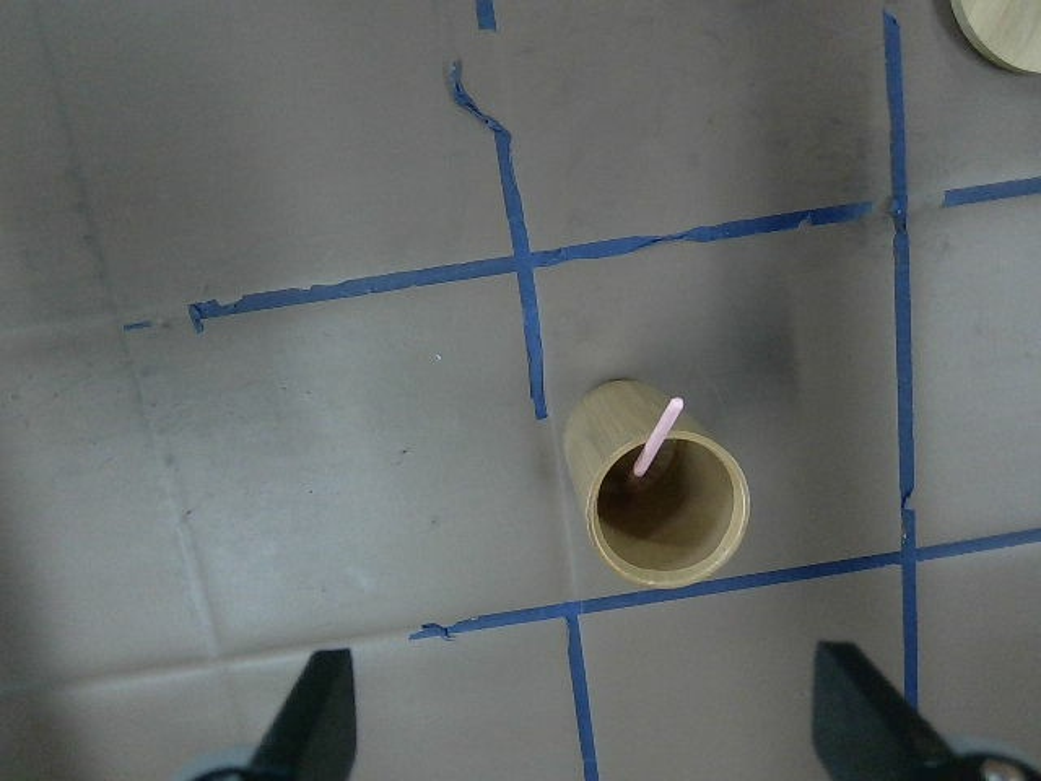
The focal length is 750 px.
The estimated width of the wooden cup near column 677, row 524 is 7.7 centimetres.
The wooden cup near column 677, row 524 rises 12.6 centimetres from the table.
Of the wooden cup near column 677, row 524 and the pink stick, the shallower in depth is the pink stick.
